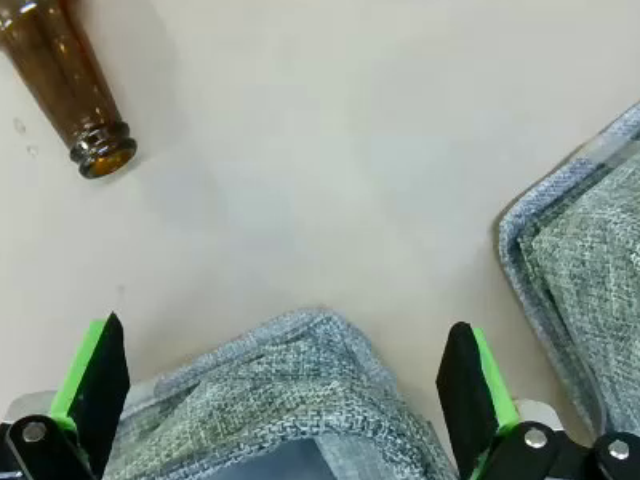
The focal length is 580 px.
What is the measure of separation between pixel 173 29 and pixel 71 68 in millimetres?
53

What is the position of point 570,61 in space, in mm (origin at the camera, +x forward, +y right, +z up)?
(241, 117, 78)

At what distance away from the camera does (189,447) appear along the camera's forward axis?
0.15 metres

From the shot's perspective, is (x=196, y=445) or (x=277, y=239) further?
(x=277, y=239)

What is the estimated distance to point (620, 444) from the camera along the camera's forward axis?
99 mm

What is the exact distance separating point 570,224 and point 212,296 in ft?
0.48

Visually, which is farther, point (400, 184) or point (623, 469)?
point (400, 184)

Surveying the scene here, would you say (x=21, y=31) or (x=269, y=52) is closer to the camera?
(x=21, y=31)

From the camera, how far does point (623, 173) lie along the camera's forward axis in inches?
7.53

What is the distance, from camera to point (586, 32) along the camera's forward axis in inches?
9.46

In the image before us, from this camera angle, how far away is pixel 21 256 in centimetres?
24.3

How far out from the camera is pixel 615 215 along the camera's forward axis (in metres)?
0.16

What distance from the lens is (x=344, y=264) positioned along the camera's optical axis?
24.2cm

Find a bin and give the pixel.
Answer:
(277, 388)

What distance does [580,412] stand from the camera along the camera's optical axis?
8.97 inches

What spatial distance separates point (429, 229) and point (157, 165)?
4.70 inches

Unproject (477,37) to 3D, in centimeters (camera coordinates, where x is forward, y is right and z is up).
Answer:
(24.1, 7.2, 8.8)

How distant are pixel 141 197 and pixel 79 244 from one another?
0.04m
